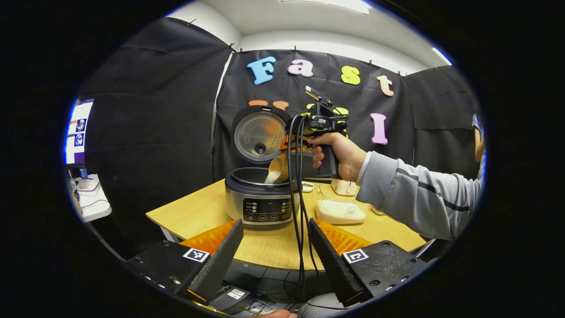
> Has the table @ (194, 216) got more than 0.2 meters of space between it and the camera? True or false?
True.
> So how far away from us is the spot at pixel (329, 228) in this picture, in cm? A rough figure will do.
11 centimeters.
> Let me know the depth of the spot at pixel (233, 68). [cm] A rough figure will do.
95 centimeters.
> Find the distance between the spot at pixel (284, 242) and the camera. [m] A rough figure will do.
0.30 meters.
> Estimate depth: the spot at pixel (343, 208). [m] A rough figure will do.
0.39 meters.
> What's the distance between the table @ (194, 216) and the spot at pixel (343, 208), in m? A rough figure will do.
0.46 meters.
